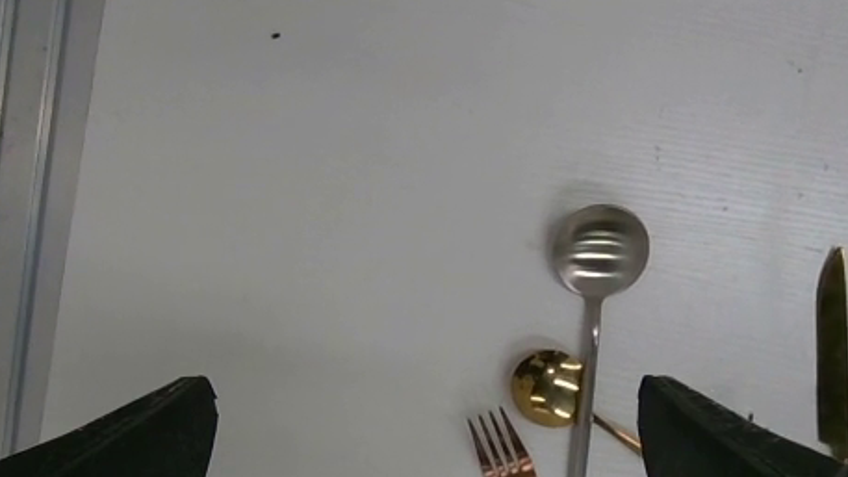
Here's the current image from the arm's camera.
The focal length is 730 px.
fingertips nearer the gold spoon seen at column 544, row 385 or the serrated gold knife = the gold spoon
end effector advance needed to reach the gold fork seen at column 507, row 464 = 10 cm
gripper lateral delta to the silver spoon seen at column 602, row 242 = 8 cm to the right
axial distance tip to the silver spoon seen at column 602, row 242 = 17 cm
